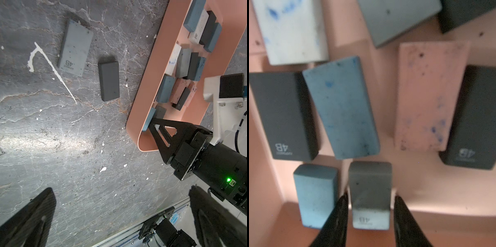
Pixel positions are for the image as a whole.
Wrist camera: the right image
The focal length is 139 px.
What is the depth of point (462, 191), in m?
0.09
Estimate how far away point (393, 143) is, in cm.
7.9
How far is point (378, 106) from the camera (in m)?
0.07
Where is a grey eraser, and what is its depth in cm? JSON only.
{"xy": [370, 192], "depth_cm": 8.2}
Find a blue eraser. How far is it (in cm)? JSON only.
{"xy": [315, 196], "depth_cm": 8.6}
